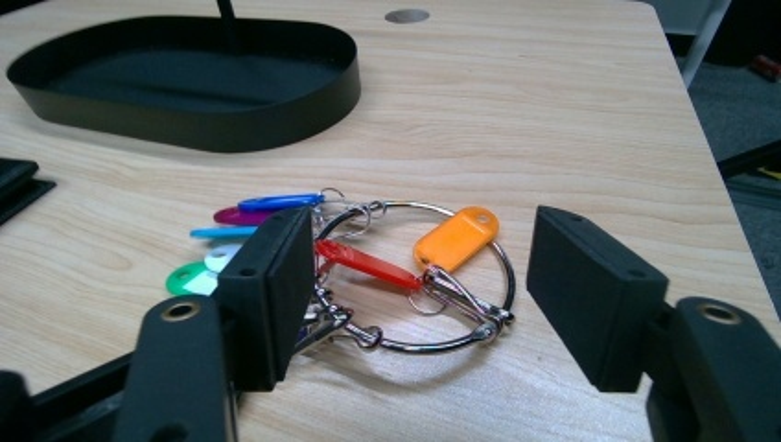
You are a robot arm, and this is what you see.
* **far object the red tag at <365, 264> vs the orange tag at <455, 238>:** orange tag
* **the orange tag at <455, 238> grasp width (centimetres):** 2.3
* **depth of the black oval tray (centimetres):** 24.9
